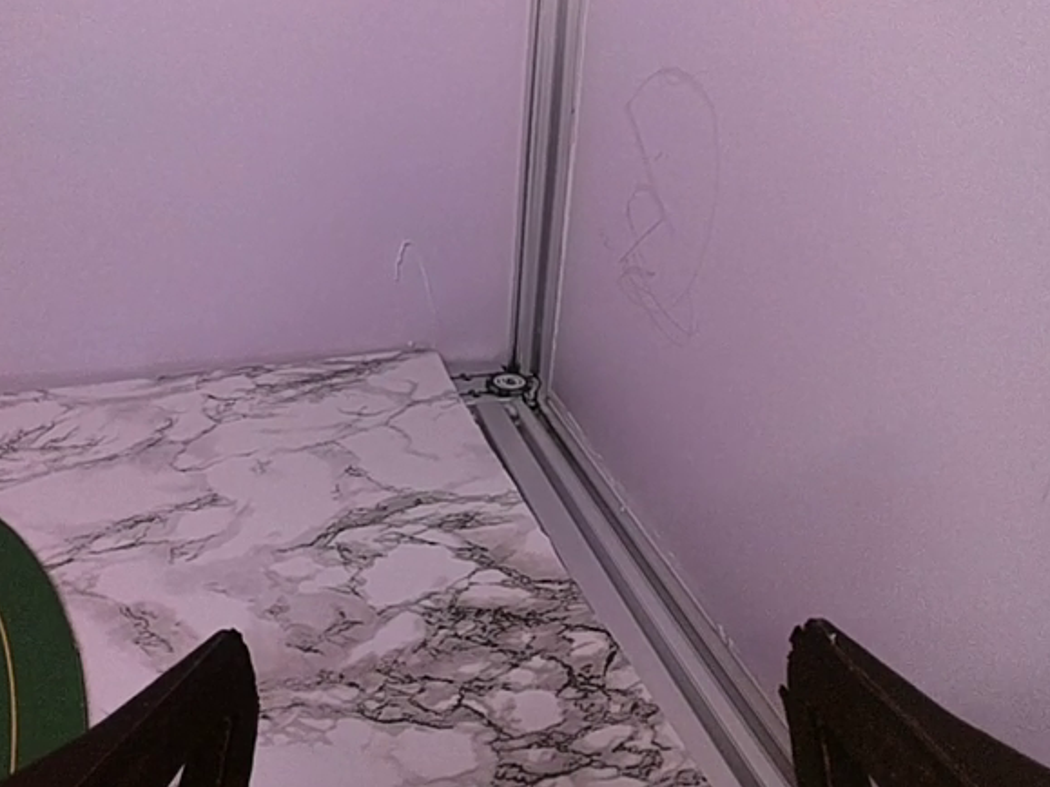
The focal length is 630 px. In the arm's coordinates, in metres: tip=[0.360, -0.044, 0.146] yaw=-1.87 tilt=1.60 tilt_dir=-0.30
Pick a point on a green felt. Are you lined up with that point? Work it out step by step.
Green felt: at (8, 606)
Going straight down, the gripper lands: below the picture
Offset right in the picture ~ -0.252 m
Offset up in the picture ~ 0.091 m
Picture right, in the arm's axes = (cos(yaw), sin(yaw)) = (cos(-1.87), sin(-1.87)) = (-0.295, -0.956)
Picture up, in the arm's axes = (-sin(yaw), cos(yaw)) = (0.956, -0.295)
Move = offset right * picture right + offset up * picture up = -0.252 * (-0.295, -0.956) + 0.091 * (0.956, -0.295) = (0.161, 0.214) m
New position = tip + move = (0.360, -0.044) + (0.161, 0.214) = (0.521, 0.170) m
Length of the move = sqrt(0.161**2 + 0.214**2) = 0.268 m
Lined up (within 0.02 m)? 0.268 >= 0.02, so no
